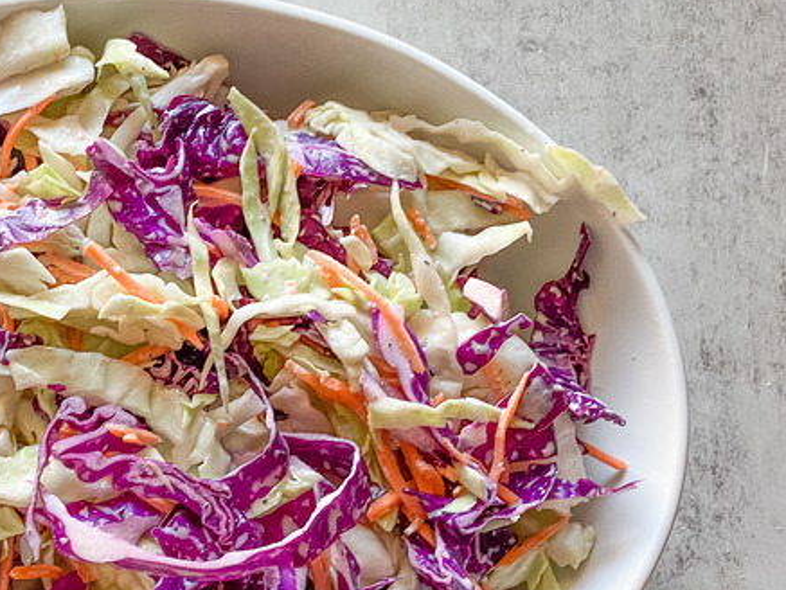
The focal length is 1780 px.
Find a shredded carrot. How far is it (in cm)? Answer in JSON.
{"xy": [376, 301], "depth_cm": 39.2}
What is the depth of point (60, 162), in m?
0.400
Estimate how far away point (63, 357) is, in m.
0.389
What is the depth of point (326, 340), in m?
0.389
